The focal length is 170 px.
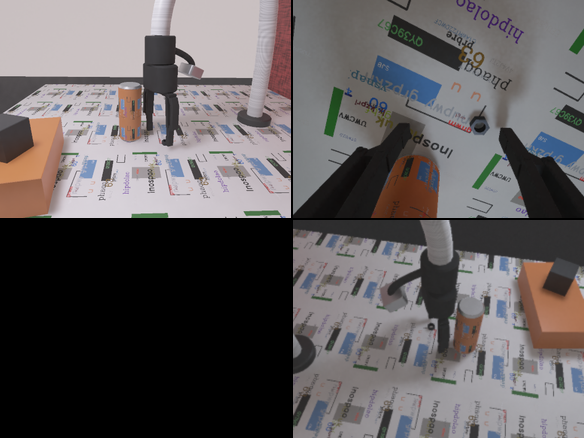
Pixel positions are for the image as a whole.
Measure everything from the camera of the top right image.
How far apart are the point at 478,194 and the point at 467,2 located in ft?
0.65

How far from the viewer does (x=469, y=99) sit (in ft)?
0.50

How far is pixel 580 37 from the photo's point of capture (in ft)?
0.42

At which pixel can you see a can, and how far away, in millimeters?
(404, 212), 115 millimeters

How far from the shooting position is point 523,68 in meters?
0.14

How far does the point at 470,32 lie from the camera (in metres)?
0.13

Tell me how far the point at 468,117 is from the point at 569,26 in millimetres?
110

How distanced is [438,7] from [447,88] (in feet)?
0.21

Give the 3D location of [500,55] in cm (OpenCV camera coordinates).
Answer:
(5.2, -4.5, 13.7)

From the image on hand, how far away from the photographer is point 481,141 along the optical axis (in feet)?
0.55

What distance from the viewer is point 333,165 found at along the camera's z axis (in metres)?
0.19

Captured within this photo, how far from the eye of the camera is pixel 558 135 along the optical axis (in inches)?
6.33

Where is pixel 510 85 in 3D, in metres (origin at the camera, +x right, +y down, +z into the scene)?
(0.065, -0.021, 0.146)

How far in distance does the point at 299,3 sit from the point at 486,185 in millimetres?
237

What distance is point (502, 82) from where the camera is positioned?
0.14m

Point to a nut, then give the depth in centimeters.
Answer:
(479, 130), 15.9 centimeters
